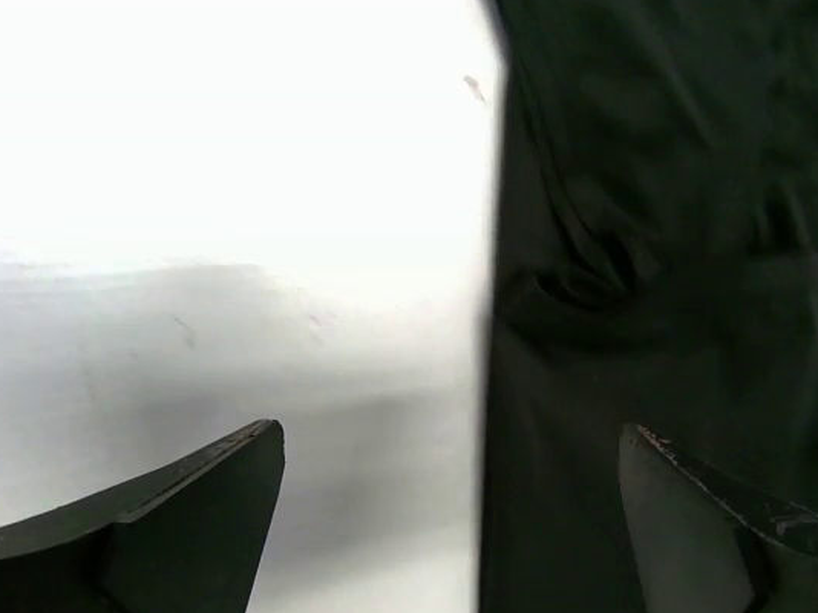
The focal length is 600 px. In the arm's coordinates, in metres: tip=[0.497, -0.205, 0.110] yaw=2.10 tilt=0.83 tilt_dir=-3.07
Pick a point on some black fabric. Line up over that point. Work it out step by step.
Black fabric: at (687, 149)
Spot straight below the gripper: (352, 378)
Offset right in the picture ≈ 0.152 m
Offset up in the picture ≈ 0.095 m
Picture right, in the arm's axes = (cos(yaw), sin(yaw)) = (cos(2.10), sin(2.10)) = (-0.505, 0.863)
Picture up, in the arm's axes = (-sin(yaw), cos(yaw)) = (-0.863, -0.505)
Move = offset right * picture right + offset up * picture up = 0.152 * (-0.505, 0.863) + 0.095 * (-0.863, -0.505) = (-0.159, 0.083) m
Target = tip + move = (0.497, -0.205) + (-0.159, 0.083) = (0.338, -0.122) m
Length of the move = sqrt((-0.159)^2 + 0.083^2) = 0.179 m
Lined up already (within 0.02 m)? 0.179 >= 0.02, so no
